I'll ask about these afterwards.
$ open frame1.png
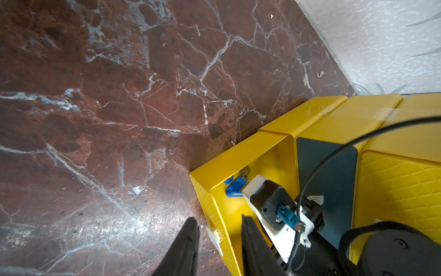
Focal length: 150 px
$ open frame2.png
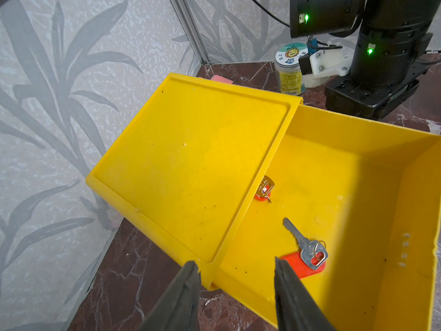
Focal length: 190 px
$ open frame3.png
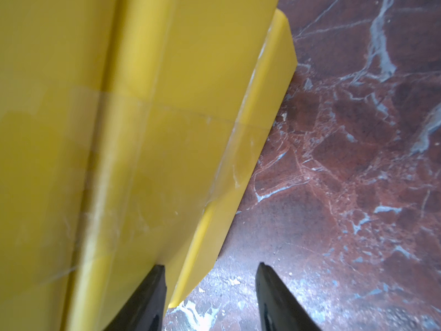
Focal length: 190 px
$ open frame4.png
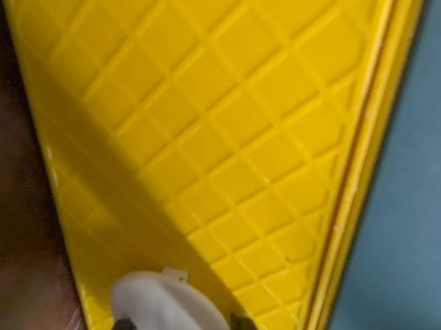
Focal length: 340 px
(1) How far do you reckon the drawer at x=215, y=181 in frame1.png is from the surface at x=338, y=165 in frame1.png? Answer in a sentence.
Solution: The direct distance between the drawer at x=215, y=181 in frame1.png and the surface at x=338, y=165 in frame1.png works out to 0.153 m.
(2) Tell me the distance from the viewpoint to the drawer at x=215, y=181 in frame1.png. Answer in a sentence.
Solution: The range from the camera to the drawer at x=215, y=181 in frame1.png is 0.184 m.
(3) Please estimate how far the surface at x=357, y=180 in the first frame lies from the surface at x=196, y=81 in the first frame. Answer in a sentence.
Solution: The real-world distance between the surface at x=357, y=180 in the first frame and the surface at x=196, y=81 in the first frame is approximately 0.227 m.
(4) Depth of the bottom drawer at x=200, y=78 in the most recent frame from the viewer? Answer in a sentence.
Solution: The bottom drawer at x=200, y=78 in the most recent frame has a depth from the camera of 0.061 m.
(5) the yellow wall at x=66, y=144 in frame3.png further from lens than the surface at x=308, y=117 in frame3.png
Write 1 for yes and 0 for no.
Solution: 0
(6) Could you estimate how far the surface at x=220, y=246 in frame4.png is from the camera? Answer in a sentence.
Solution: The scene depth at the surface at x=220, y=246 in frame4.png is 0.081 m.
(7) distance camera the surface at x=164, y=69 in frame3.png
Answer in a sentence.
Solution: By my estimate, the surface at x=164, y=69 in frame3.png is 0.057 m from the camera.
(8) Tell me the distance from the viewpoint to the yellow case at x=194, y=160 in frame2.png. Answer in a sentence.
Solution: Looking through the camera, the yellow case at x=194, y=160 in frame2.png is about 0.202 m away.
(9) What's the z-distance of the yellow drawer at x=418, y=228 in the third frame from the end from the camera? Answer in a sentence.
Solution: By my estimate, the yellow drawer at x=418, y=228 in the third frame from the end is 0.133 m from the camera.
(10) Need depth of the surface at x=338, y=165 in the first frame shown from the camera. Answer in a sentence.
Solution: The distance from the camera to the surface at x=338, y=165 in the first frame shown is 0.190 m.
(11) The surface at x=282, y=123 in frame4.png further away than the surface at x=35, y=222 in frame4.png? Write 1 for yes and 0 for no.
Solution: 0
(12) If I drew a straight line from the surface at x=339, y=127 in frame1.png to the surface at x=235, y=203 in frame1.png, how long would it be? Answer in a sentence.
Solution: The straight-line distance between the surface at x=339, y=127 in frame1.png and the surface at x=235, y=203 in frame1.png is 0.199 m.
